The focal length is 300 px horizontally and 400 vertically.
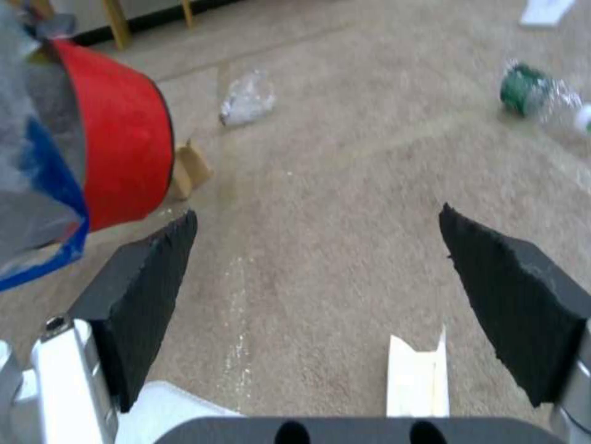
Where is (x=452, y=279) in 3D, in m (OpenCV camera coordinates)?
(0.197, 0.056, 0.374)

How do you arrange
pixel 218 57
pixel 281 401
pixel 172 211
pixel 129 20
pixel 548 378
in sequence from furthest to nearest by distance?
1. pixel 129 20
2. pixel 218 57
3. pixel 172 211
4. pixel 281 401
5. pixel 548 378

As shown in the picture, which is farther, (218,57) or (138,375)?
(218,57)

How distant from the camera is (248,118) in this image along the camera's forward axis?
2.360 ft

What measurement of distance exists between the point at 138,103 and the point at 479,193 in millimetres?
502

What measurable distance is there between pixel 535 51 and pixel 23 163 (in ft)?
3.096

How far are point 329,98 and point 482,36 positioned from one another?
1.461ft

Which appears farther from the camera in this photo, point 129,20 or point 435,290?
point 129,20

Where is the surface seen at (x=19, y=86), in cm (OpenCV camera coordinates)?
(-25.0, -9.0, 27.6)

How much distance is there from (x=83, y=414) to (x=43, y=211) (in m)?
0.303

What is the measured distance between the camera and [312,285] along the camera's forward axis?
40.6cm

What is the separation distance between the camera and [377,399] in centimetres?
30.5

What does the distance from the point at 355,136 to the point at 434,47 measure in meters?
0.384

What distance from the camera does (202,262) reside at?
46.9 cm

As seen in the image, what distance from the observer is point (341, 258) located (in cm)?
42.5

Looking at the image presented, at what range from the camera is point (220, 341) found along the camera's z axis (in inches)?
14.89

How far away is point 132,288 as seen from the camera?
0.267ft

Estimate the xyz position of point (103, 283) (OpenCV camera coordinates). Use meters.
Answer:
(-0.053, 0.013, 0.083)

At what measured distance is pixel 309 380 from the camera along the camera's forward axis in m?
0.329

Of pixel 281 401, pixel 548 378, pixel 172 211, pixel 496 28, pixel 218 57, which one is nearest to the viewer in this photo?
pixel 548 378

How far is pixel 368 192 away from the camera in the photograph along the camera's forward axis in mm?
499

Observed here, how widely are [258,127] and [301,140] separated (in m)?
0.125
